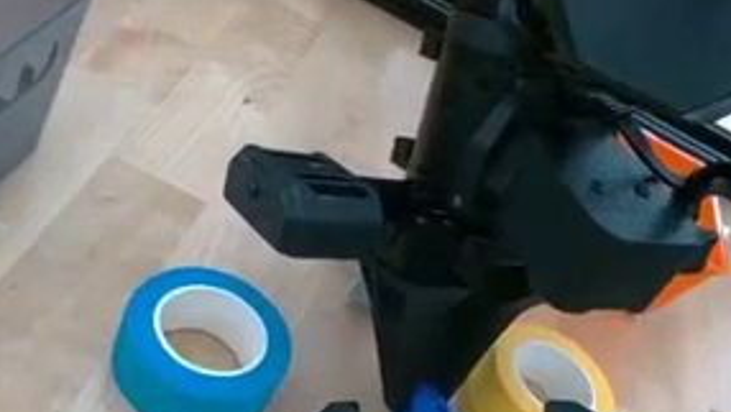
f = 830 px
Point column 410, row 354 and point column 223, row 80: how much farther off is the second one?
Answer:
148 millimetres
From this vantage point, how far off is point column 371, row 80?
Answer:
528 millimetres
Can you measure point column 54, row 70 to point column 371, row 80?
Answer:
237 millimetres
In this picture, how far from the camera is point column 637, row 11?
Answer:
200 millimetres
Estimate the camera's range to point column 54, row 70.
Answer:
329 millimetres
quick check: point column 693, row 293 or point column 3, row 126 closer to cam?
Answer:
point column 3, row 126
